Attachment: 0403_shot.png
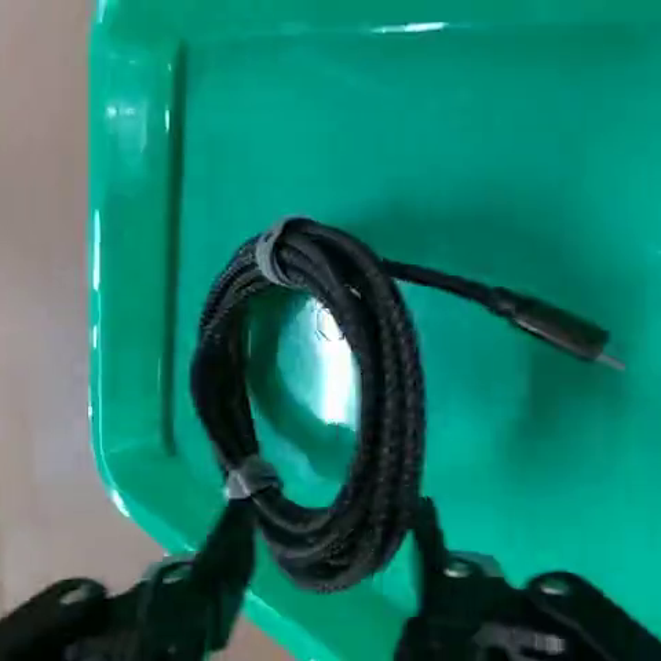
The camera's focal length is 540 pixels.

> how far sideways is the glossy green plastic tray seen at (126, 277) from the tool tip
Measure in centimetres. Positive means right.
-11.0
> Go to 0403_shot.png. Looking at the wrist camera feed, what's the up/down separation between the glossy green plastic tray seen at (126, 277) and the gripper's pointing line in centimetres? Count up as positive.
6.9
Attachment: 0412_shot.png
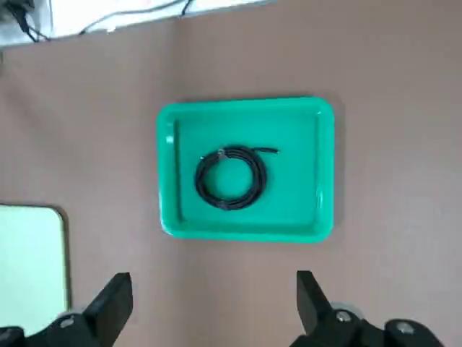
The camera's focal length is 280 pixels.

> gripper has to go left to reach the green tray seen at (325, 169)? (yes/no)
no
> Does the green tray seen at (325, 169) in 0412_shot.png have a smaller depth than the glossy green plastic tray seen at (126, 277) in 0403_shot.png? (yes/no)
no
